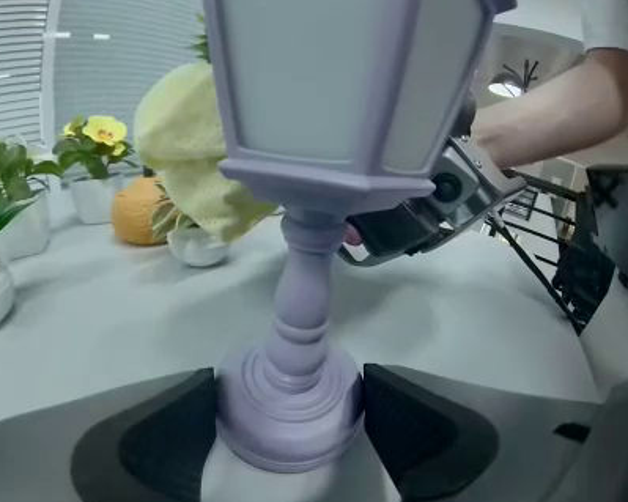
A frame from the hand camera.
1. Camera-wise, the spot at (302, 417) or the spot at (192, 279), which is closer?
That would be the spot at (302, 417).
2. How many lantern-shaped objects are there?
There is one lantern-shaped object.
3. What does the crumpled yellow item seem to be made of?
Soft fabric
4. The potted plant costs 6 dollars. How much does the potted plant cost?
6 dollars
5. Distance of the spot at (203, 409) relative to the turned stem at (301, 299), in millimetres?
Estimated: 55mm.
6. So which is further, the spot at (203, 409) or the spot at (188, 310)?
The more distant is the spot at (188, 310).
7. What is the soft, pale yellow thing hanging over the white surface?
It is a pale yellow cloth.
